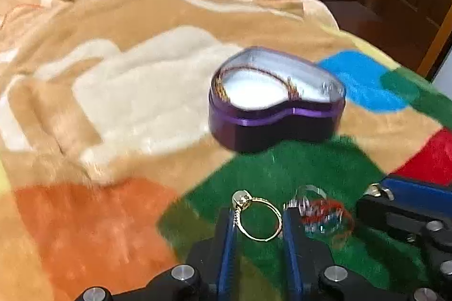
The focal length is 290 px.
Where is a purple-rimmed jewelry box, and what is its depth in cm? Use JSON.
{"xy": [266, 117], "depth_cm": 18.8}
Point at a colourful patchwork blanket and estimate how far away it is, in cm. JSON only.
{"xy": [75, 166], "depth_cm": 16.1}
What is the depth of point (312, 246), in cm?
9.7
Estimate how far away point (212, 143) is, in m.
0.204
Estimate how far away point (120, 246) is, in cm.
12.2
